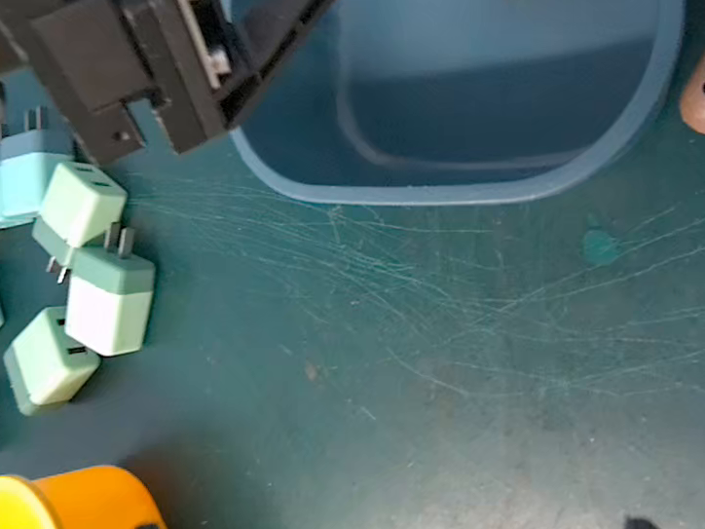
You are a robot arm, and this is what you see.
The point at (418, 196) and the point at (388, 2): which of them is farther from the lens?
The point at (388, 2)
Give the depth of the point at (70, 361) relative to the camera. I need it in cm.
37.7 cm
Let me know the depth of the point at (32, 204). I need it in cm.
38.8 cm
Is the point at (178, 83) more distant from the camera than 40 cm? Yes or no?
No
